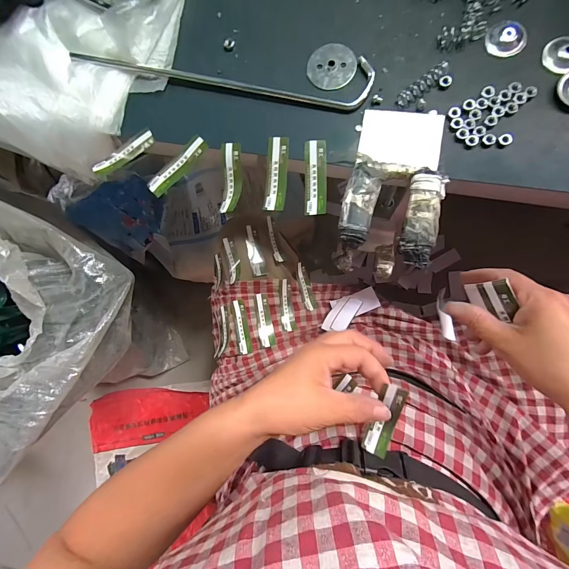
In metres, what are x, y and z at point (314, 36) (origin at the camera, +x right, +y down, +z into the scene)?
(0.030, -0.249, 0.295)

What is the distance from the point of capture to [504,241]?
2.810ft

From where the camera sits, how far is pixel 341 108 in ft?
0.932

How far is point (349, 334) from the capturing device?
0.273 metres

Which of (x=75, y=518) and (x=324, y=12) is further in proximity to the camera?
(x=324, y=12)

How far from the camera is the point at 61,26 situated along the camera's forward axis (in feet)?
1.066

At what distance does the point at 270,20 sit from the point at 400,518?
0.433m

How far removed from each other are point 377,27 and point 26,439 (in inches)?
25.45

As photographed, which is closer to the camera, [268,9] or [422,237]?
[422,237]

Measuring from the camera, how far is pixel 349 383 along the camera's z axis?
0.301 metres

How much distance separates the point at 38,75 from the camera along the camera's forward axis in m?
0.321

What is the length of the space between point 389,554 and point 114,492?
216 mm

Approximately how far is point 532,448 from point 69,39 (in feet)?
2.285

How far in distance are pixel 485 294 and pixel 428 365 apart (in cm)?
16.0

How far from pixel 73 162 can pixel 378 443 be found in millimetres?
442

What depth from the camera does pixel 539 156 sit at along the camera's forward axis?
0.256 meters

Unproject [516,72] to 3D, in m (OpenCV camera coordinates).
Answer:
(0.209, -0.192, 0.265)

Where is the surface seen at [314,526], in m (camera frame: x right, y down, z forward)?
(0.016, 0.129, 0.157)

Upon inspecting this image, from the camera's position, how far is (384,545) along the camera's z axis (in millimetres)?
145

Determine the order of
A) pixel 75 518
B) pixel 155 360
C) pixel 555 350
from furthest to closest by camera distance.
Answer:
pixel 155 360 → pixel 75 518 → pixel 555 350

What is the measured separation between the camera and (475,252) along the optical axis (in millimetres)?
936

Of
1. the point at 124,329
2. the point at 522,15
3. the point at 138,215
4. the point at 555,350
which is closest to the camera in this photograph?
the point at 555,350

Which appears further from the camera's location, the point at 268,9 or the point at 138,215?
the point at 138,215
